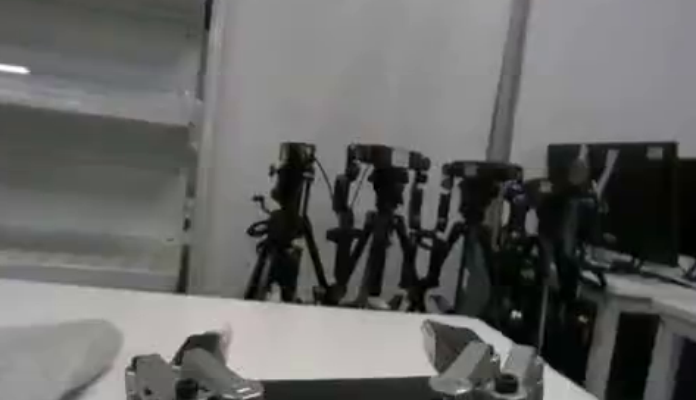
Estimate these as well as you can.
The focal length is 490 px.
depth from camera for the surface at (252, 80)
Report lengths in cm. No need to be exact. 161 cm
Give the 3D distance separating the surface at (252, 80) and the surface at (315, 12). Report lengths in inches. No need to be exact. 13 in
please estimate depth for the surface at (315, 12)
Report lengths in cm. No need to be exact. 169 cm
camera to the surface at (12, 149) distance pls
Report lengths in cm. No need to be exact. 128 cm
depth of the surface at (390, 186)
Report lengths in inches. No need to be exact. 52 in
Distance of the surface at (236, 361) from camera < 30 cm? nope
